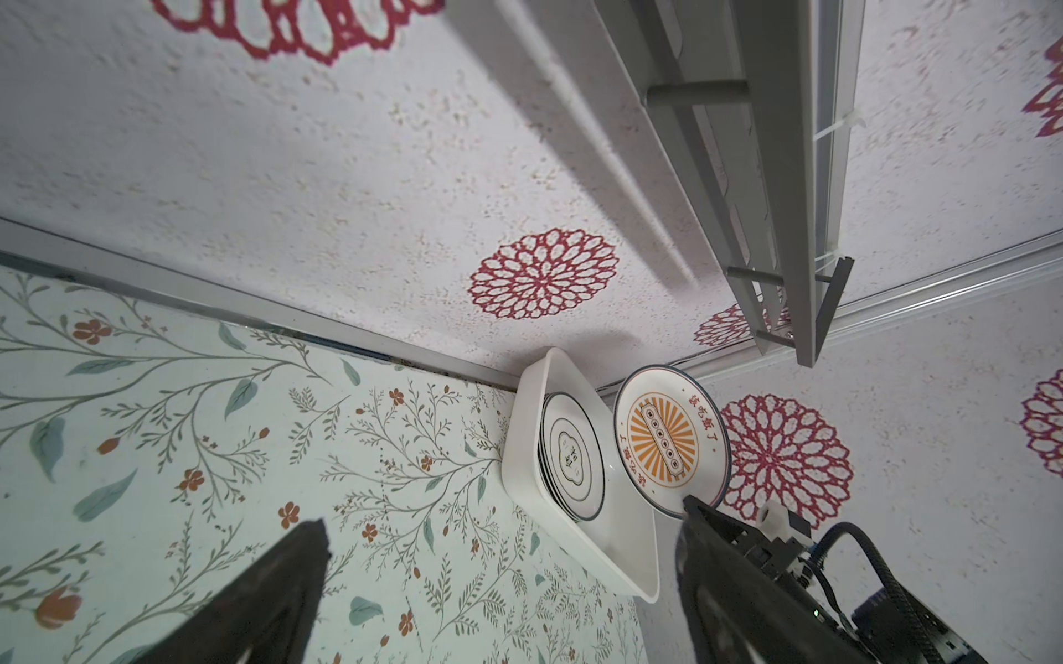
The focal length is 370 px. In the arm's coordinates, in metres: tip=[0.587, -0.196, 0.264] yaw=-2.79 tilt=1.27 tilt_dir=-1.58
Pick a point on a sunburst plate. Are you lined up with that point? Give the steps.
Sunburst plate: at (662, 443)
Going straight down, the gripper lands at: (178, 594)
Error right in the image ≈ 0.414 m
Error up in the image ≈ 0.159 m
Image right, in the arm's axes = (cos(yaw), sin(yaw)) = (cos(-2.79), sin(-2.79)) = (-0.939, -0.344)
Image up, in the arm's axes = (-sin(yaw), cos(yaw)) = (0.344, -0.939)
Move = error right · image right + error up · image up = 0.414 · (-0.939, -0.344) + 0.159 · (0.344, -0.939) = (-0.334, -0.292) m
New position = tip + move = (0.587, -0.196) + (-0.334, -0.292) = (0.253, -0.488) m
Distance to move = √((-0.334)² + (-0.292)²) = 0.444 m
Lined up (within 0.02 m)? 0.444 ≥ 0.02, so no
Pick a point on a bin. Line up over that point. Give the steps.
Bin: at (520, 448)
Going straight down, the gripper lands at: (178, 594)
Error right in the image ≈ 0.293 m
Error up in the image ≈ 0.154 m
Image right, in the arm's axes = (cos(yaw), sin(yaw)) = (cos(-2.79), sin(-2.79)) = (-0.939, -0.344)
Image up, in the arm's axes = (-sin(yaw), cos(yaw)) = (0.344, -0.939)
Move = error right · image right + error up · image up = 0.293 · (-0.939, -0.344) + 0.154 · (0.344, -0.939) = (-0.222, -0.245) m
New position = tip + move = (0.587, -0.196) + (-0.222, -0.245) = (0.365, -0.441) m
Distance to move = √((-0.222)² + (-0.245)²) = 0.331 m
Already lined up (within 0.02 m)? 0.331 ≥ 0.02, so no
